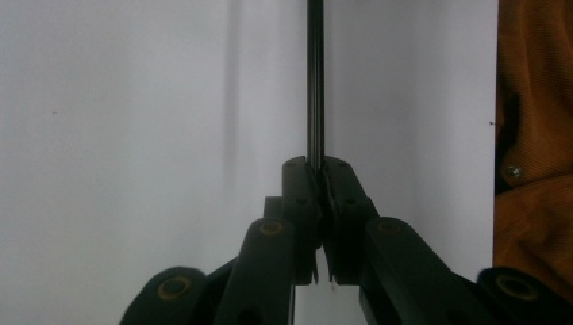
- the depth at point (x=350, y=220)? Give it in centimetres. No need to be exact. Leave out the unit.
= 8
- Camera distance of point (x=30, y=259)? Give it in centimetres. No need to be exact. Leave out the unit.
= 15
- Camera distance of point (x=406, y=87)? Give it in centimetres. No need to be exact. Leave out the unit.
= 16
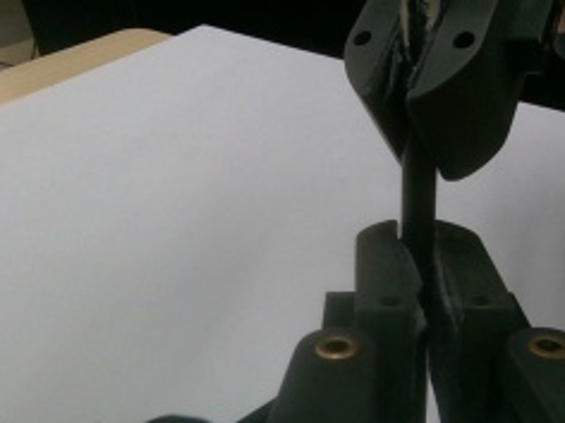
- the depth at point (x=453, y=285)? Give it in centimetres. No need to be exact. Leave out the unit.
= 8
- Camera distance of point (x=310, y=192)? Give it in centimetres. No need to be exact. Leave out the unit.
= 35
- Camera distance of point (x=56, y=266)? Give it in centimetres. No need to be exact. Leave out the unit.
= 29
